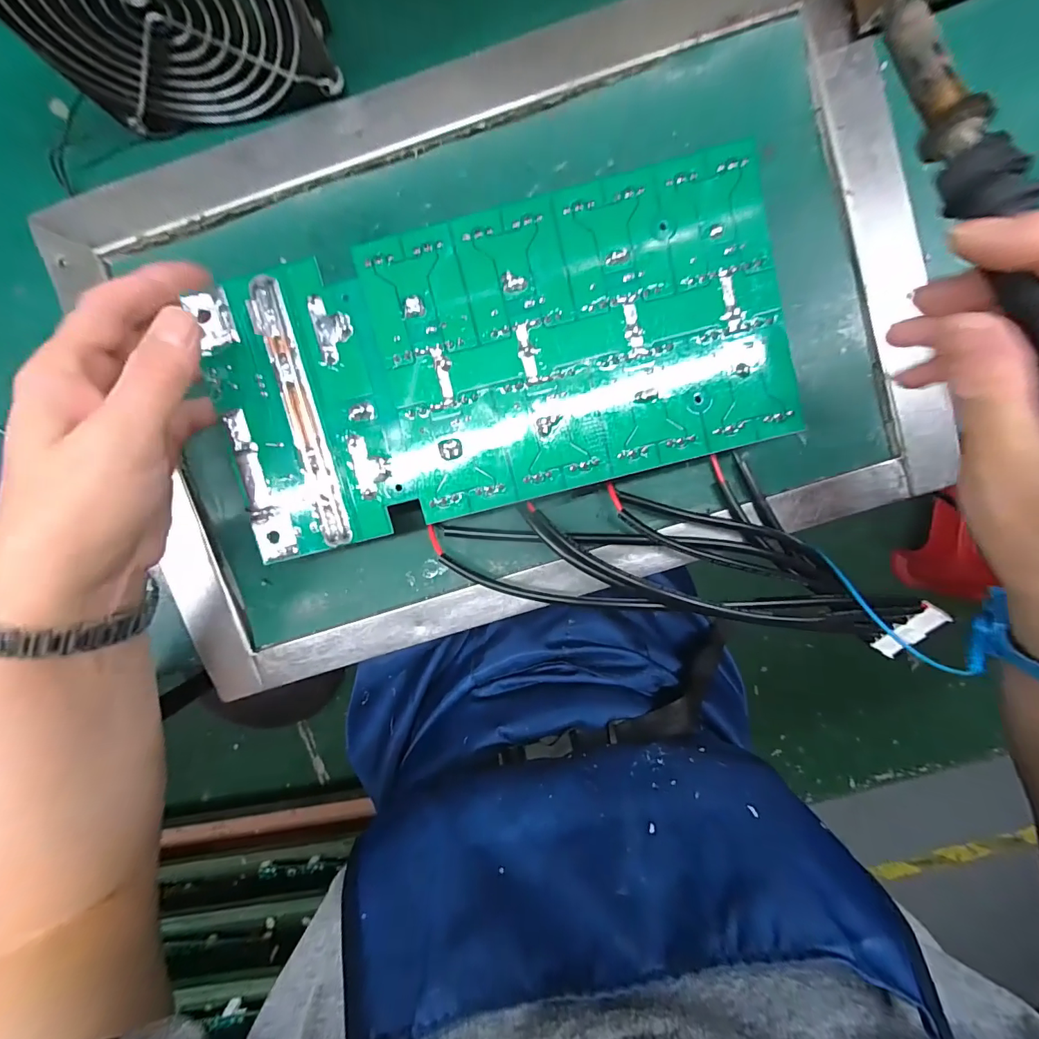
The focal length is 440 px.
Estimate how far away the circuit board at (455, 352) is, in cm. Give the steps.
Endpoints: (225, 429), (778, 283)
Actual size ≈ 26.2 cm
Apparent size = √((778 - 225)² + (429 - 283)²) = 572 px
Depth = focal length · actual size / apparent size = 440 · 26.2 / 572 = 20.2 cm
